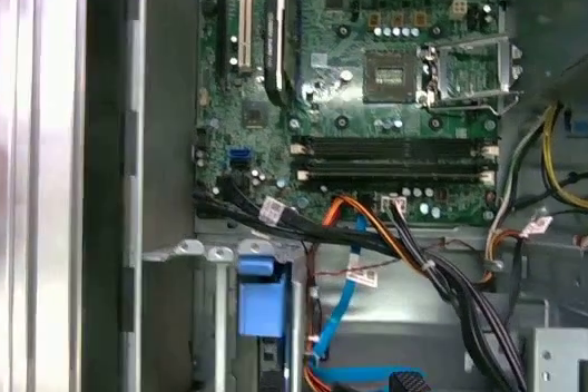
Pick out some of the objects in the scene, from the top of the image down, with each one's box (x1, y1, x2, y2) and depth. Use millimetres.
metal CPU socket: [363, 52, 416, 104]; 358 mm
black cable bundle: [193, 182, 395, 257]; 314 mm
black cable bundle: [504, 237, 525, 327]; 286 mm
blue plastic latch: [237, 255, 288, 337]; 223 mm

